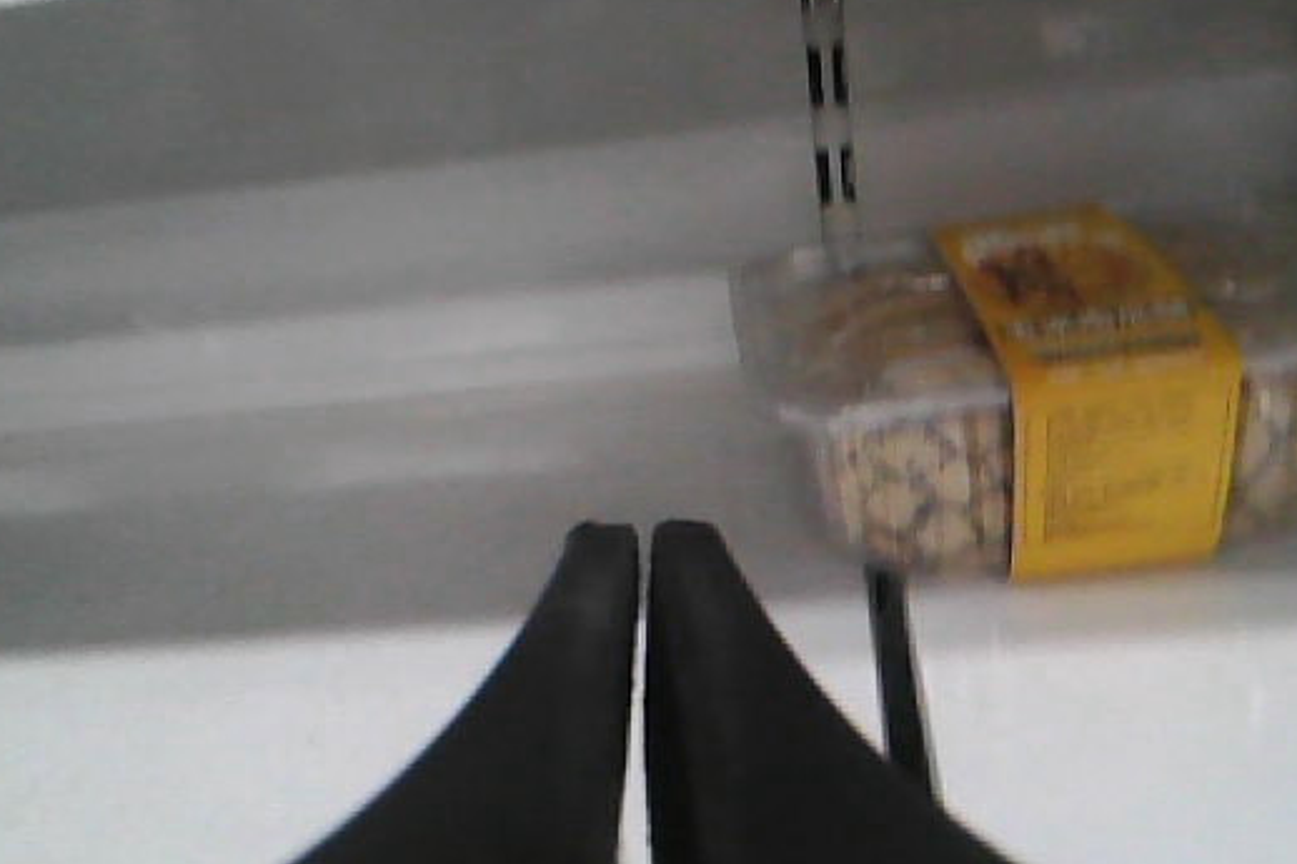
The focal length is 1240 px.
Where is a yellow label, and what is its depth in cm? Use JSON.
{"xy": [1060, 394], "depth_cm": 40.4}
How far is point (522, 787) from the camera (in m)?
0.073
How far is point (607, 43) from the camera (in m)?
0.592
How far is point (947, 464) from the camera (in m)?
0.431
